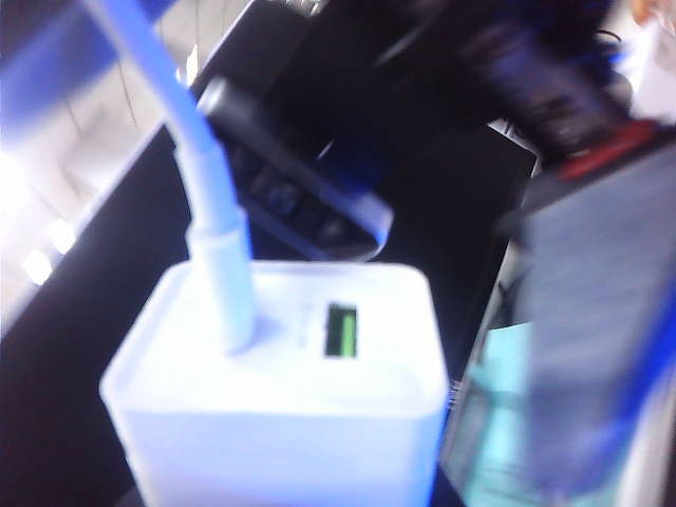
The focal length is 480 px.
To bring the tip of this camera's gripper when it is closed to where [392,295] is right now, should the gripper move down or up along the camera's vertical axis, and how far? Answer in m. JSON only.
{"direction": "up", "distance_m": 0.032}

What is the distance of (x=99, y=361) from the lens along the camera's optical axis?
316mm

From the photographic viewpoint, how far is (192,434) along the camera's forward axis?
0.060 m

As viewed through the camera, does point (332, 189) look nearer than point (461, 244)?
Yes

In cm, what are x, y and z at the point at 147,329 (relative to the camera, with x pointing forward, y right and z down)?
(6.8, -2.8, 1.0)

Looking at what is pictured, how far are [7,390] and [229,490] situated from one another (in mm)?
301

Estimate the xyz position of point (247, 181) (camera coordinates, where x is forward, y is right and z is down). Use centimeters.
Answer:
(15.5, -3.2, -2.4)

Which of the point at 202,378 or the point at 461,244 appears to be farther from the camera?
the point at 461,244

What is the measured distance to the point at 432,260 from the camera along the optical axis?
42.1 cm

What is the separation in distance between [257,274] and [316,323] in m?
0.015

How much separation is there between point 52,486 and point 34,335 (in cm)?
9.3

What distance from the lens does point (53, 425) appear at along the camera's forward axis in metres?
0.298

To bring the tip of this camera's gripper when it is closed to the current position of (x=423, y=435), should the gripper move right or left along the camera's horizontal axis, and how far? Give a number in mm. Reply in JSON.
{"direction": "right", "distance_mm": 19}

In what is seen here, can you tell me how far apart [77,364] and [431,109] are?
29.0 centimetres

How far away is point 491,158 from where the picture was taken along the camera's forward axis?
0.471 meters

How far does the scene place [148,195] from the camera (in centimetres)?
35.6

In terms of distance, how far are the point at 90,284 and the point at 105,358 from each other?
5.1cm

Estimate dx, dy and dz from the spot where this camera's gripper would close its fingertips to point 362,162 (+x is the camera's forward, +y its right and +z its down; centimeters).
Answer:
(5.9, 1.4, -6.8)

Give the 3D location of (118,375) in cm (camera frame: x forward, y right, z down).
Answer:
(6.1, -2.9, 1.5)

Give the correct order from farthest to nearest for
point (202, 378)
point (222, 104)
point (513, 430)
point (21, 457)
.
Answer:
point (513, 430), point (21, 457), point (222, 104), point (202, 378)

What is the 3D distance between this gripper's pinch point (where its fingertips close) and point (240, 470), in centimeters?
3.2

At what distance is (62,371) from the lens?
12.09 inches

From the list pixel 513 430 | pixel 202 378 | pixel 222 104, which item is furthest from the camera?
pixel 513 430

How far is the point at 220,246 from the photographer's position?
0.204 ft

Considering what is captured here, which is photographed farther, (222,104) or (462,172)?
(462,172)

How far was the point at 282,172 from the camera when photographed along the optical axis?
15.1 centimetres

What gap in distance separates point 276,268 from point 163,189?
314 millimetres
